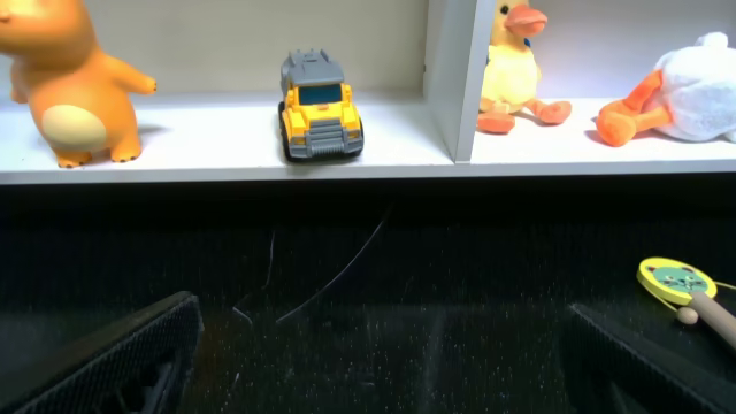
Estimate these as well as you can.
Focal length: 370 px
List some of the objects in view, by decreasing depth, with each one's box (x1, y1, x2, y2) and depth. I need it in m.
- yellow duck plush: [477, 0, 572, 133], 0.348 m
- white plush toy: [597, 32, 736, 146], 0.298 m
- yellow rattle drum: [637, 258, 736, 350], 0.291 m
- orange dinosaur figurine: [0, 0, 156, 168], 0.269 m
- yellow toy truck: [278, 49, 363, 161], 0.263 m

